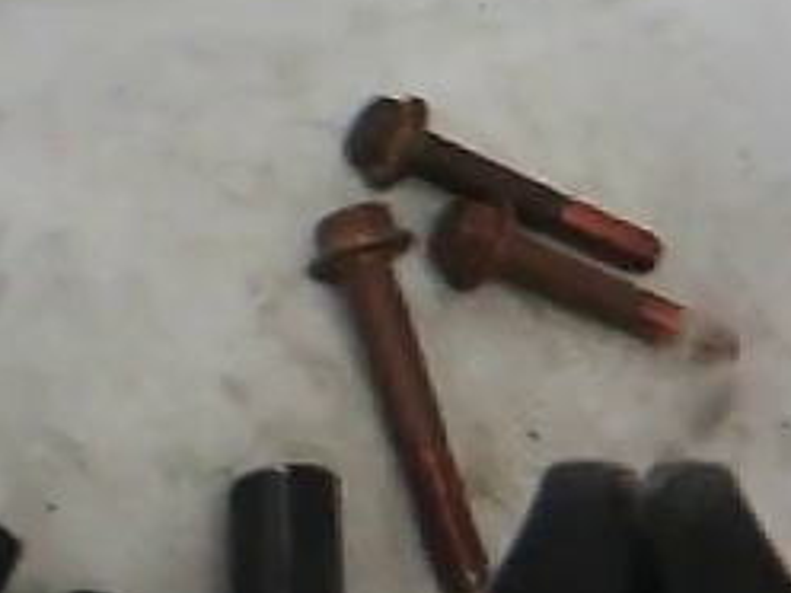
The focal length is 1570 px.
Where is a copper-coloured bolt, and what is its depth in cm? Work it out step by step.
Position in the image: (358, 240)
Opposite edges: (350, 207), (441, 588)
Apparent span = sqrt((441 - 350)^2 + (588 - 207)^2) = 392 px
Physical span ≈ 7.0 cm
Distance from the camera = focal length * physical span / apparent span = 1570 * 7.0 / 392 = 28.0 cm
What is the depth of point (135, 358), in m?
0.269
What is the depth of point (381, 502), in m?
0.279
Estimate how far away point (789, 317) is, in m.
0.363
